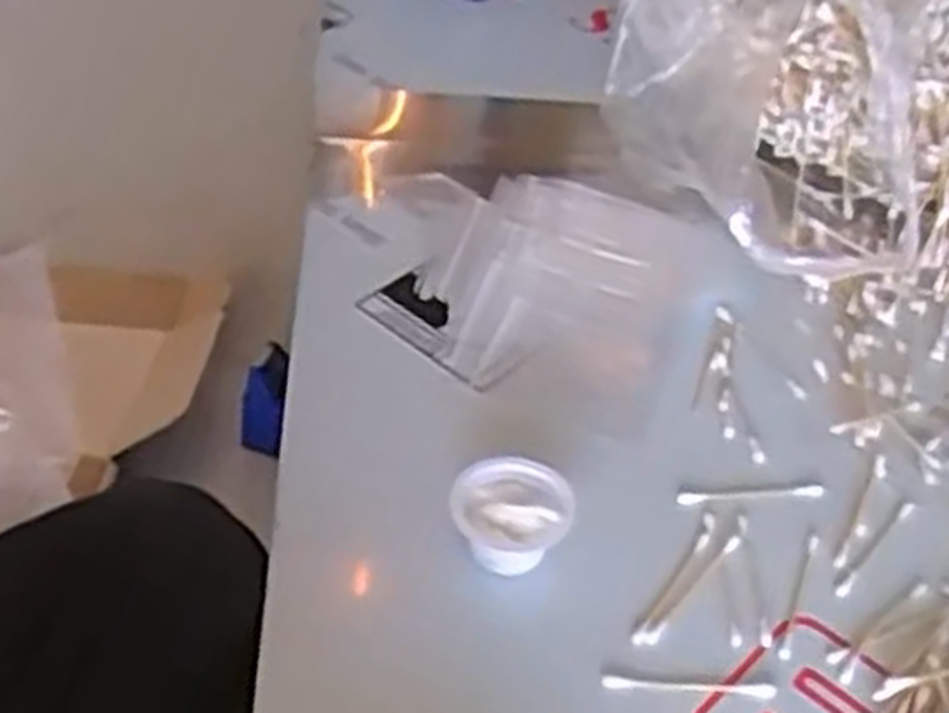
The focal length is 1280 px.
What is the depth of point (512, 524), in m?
0.559
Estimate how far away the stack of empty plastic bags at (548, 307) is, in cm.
70.2
